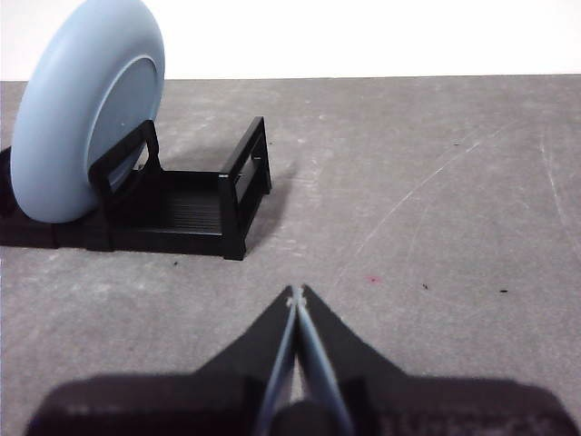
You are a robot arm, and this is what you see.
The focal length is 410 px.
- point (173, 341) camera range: 26.8 centimeters.
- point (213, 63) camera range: 76.8 centimeters.
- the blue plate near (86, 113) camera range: 27.5 centimeters.
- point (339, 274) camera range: 31.3 centimeters.
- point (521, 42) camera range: 67.8 centimeters.
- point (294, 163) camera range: 47.2 centimeters.
